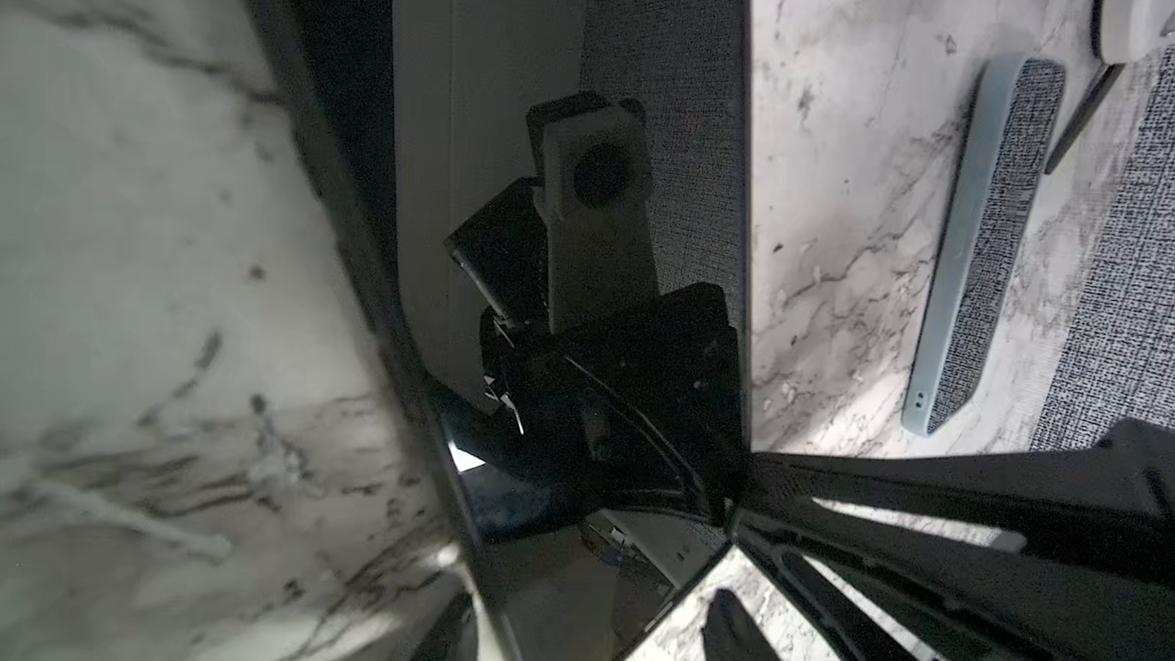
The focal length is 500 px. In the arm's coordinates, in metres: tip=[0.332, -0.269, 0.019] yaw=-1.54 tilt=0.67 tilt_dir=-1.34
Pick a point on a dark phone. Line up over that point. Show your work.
Dark phone: pixel (578, 589)
Spot straight below the gripper: (543, 581)
Gap right in the image ≈ 0.009 m
Gap up in the image ≈ -0.006 m
Image right, in the arm's axes = (cos(yaw), sin(yaw)) = (cos(-1.54), sin(-1.54)) = (0.031, -1.000)
Image up, in the arm's axes = (-sin(yaw), cos(yaw)) = (1.000, 0.031)
Move = gap right × image right + gap up × image up = 0.009 × (0.031, -1.000) + (-0.006) × (1.000, 0.031) = (-0.006, -0.009) m
Target = tip + move = (0.332, -0.269) + (-0.006, -0.009) = (0.326, -0.278) m
Distance to move = √((-0.006)² + (-0.009)²) = 0.011 m
Lined up before moving (within 0.02 m)? 0.011 < 0.02, so yes
